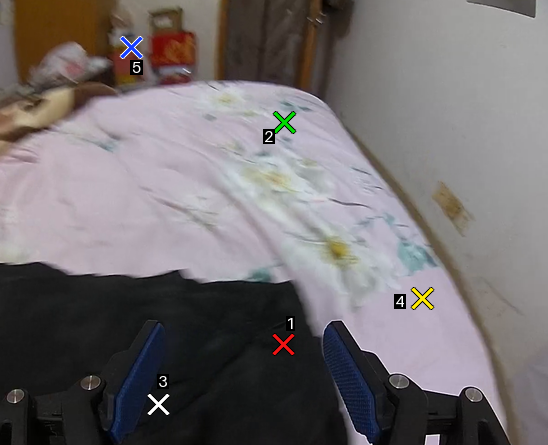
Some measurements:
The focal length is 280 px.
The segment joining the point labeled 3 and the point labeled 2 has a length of 0.692 m.
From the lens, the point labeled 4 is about 0.315 m away.
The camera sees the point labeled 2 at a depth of 0.718 m.
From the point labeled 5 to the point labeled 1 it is 2.671 m.
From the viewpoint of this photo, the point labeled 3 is 0.187 m away.
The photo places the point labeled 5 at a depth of 1.894 m.
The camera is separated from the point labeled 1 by 0.256 m.
